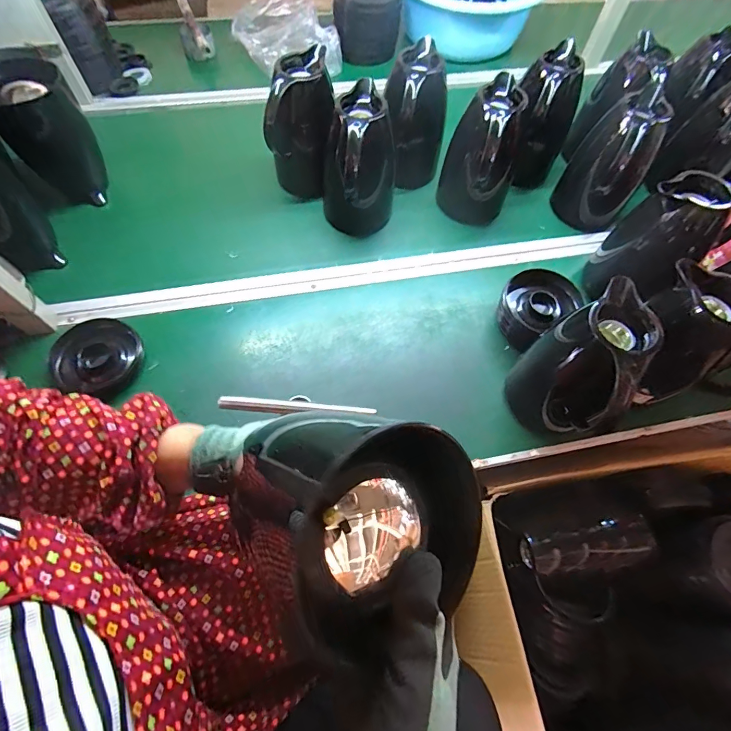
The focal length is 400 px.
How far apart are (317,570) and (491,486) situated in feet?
1.261

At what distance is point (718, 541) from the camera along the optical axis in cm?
57.7

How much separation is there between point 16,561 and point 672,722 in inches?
30.74

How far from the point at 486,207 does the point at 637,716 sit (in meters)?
0.835

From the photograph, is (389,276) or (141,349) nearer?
(141,349)

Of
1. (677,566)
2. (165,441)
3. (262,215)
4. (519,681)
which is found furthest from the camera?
(262,215)

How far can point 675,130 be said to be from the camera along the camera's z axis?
762 millimetres

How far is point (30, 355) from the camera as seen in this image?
1.929ft

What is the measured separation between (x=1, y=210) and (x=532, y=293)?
2.599 feet

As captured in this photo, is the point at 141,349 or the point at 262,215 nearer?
the point at 141,349

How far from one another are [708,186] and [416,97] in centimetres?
44.0

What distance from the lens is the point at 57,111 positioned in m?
0.624

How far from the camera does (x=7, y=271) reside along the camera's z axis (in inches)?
20.93

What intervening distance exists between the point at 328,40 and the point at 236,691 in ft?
3.882

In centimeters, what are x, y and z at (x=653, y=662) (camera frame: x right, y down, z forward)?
(41.6, 42.9, 57.9)

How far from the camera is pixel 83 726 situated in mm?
204

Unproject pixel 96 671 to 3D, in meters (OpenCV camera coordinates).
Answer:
(-0.149, 0.170, 0.222)

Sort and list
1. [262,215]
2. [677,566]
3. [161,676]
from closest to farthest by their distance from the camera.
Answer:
[161,676] < [677,566] < [262,215]

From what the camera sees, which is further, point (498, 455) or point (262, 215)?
point (262, 215)

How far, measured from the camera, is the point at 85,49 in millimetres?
835

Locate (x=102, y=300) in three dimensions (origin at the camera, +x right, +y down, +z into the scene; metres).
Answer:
(-0.421, -0.104, 0.641)

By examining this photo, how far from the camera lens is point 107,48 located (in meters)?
0.849

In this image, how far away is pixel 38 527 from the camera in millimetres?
250
